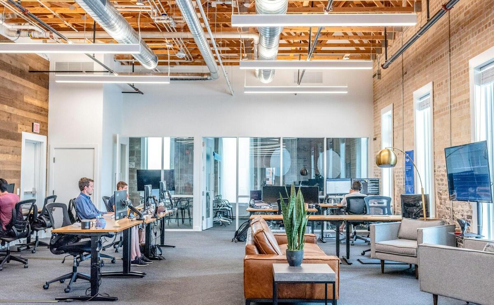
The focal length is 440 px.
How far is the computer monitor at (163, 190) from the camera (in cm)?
807.0
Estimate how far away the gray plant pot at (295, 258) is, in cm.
415.6
